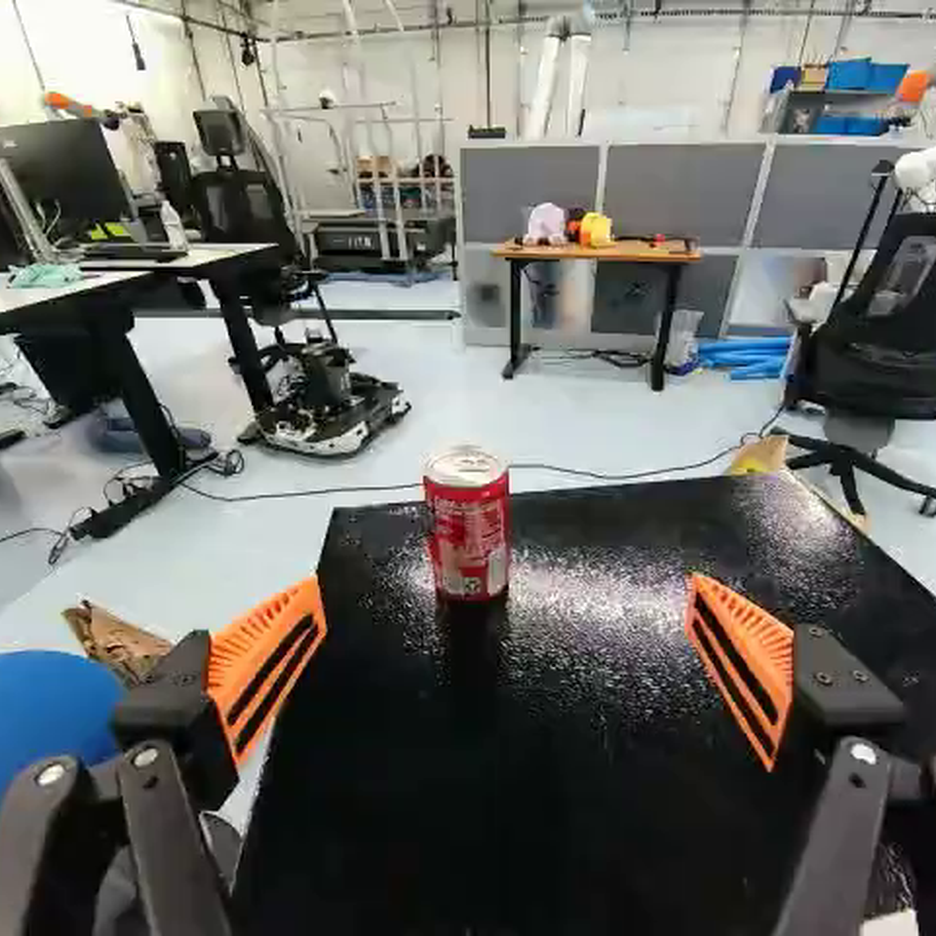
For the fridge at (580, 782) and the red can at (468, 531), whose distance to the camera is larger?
The red can is further away.
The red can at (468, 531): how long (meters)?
It's about 0.114 m long.
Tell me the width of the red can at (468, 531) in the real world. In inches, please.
Maybe 2.1 in.
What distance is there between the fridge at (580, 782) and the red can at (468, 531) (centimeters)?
Straight line: 15.6 cm.
